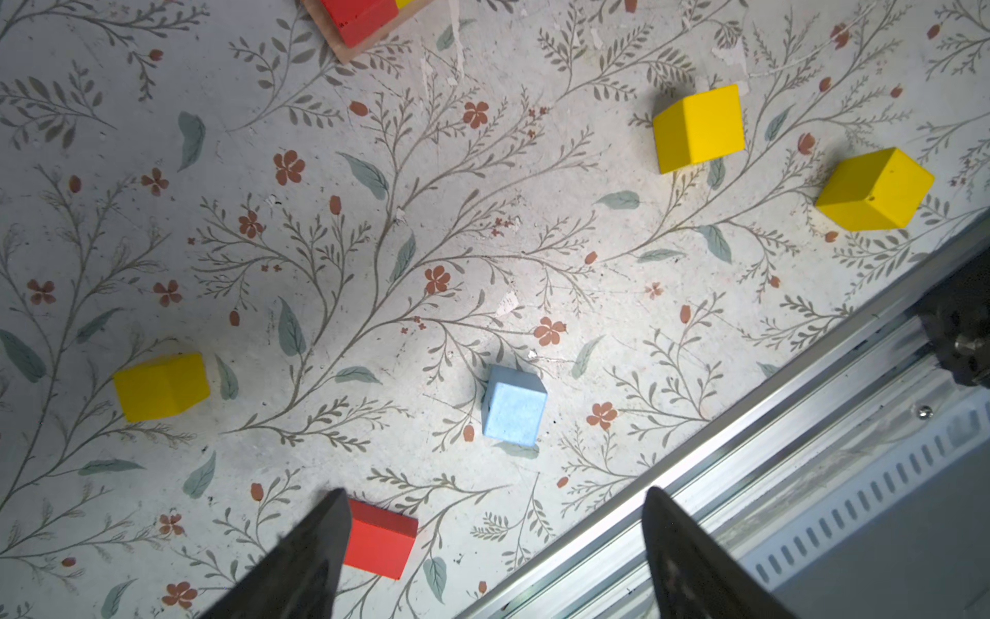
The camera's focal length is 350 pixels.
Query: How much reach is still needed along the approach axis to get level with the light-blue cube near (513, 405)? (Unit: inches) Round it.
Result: 3 in
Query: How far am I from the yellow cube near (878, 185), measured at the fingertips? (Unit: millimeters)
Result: 255 mm
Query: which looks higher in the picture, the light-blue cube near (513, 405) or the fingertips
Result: the light-blue cube near (513, 405)
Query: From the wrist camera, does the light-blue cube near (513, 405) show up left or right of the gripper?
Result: right
